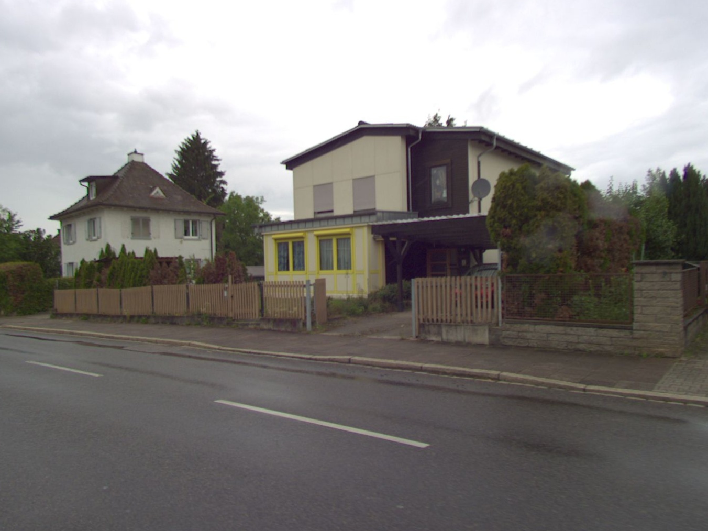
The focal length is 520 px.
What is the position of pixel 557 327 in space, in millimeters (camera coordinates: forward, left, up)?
(9273, -3494, -1039)

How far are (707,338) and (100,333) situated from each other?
1501cm

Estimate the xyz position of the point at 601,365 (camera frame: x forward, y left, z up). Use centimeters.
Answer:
(815, -371, -147)

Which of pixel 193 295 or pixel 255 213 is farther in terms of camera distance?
pixel 255 213

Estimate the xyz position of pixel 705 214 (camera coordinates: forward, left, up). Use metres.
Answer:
(22.19, -14.08, 1.98)

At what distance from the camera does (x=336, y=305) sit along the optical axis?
15834mm

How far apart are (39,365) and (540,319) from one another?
31.3 feet

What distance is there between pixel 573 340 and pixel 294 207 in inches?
741

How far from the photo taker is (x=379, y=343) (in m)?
11.0

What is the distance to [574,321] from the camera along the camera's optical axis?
9.26 metres

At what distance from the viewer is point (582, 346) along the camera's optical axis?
903 cm

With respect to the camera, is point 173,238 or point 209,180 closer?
point 173,238

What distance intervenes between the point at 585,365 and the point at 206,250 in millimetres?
31597

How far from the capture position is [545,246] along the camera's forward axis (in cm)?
966

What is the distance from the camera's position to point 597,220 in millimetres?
10854

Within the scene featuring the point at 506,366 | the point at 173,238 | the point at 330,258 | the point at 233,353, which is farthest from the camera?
the point at 173,238

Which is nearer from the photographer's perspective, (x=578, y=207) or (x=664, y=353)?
(x=664, y=353)

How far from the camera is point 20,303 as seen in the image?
24.8m

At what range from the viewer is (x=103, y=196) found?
3294 centimetres

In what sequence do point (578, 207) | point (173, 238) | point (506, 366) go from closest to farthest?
1. point (506, 366)
2. point (578, 207)
3. point (173, 238)

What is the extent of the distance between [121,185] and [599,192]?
1211 inches

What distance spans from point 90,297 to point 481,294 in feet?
53.4

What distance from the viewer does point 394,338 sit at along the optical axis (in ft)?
37.2
